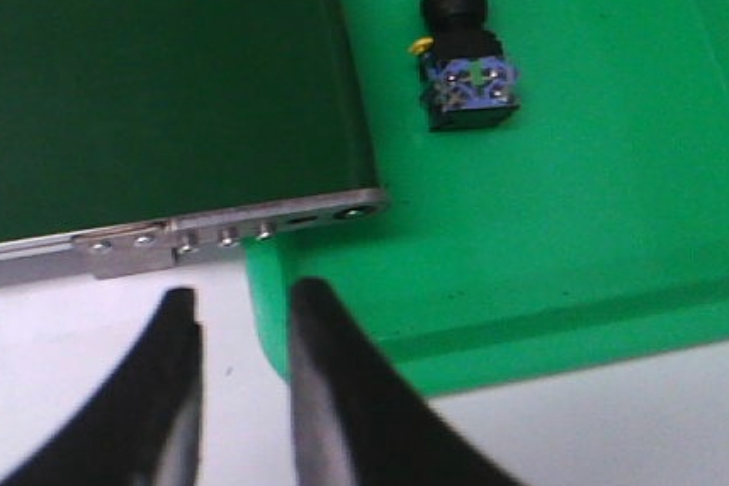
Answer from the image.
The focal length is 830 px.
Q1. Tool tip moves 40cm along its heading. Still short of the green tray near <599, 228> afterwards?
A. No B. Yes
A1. A

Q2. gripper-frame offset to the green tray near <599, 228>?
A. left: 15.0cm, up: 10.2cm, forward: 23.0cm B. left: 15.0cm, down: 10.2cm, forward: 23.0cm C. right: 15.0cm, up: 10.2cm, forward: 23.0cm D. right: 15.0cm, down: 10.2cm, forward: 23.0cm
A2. D

